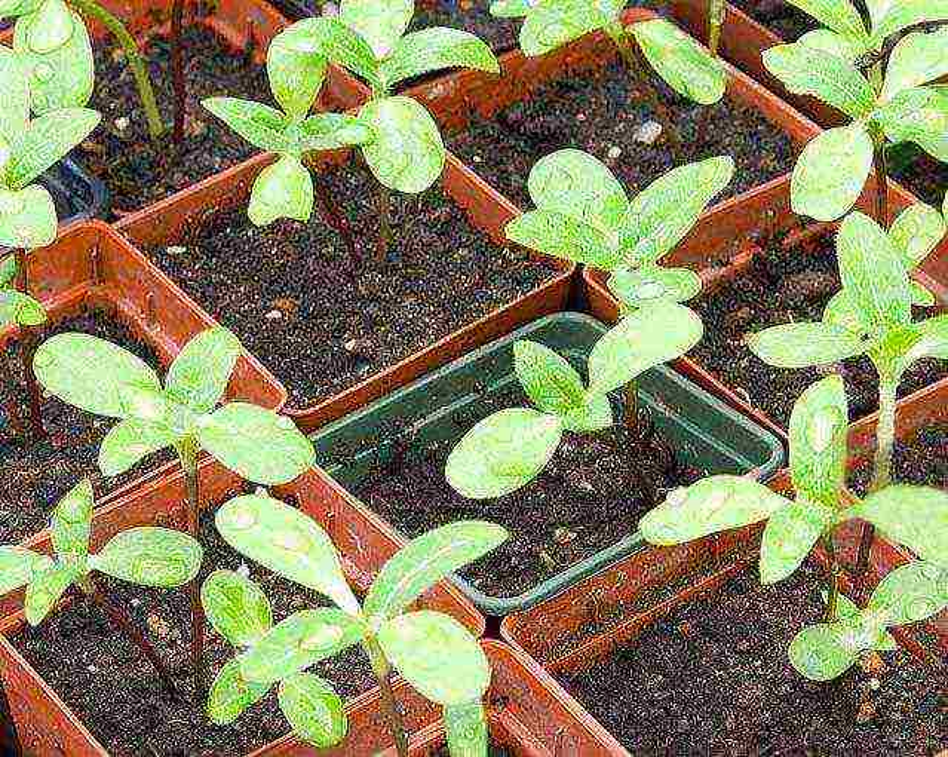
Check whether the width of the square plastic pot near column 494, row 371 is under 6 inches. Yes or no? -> yes
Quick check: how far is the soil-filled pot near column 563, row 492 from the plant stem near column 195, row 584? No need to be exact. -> 4 inches
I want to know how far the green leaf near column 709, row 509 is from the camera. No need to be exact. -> 17 inches
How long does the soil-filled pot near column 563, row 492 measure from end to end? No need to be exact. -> 4 inches
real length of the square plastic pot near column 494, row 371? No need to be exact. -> 4 inches
